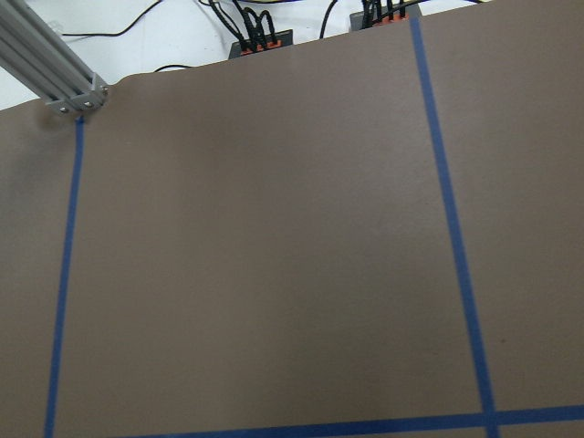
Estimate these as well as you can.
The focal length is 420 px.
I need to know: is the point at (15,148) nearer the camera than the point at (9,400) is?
no
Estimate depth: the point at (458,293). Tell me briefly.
Roughly 36.2 cm from the viewpoint.
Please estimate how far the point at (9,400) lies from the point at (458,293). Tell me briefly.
Looks like 44.3 cm.
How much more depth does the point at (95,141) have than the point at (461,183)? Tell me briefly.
Roughly 10.5 cm farther from the camera.
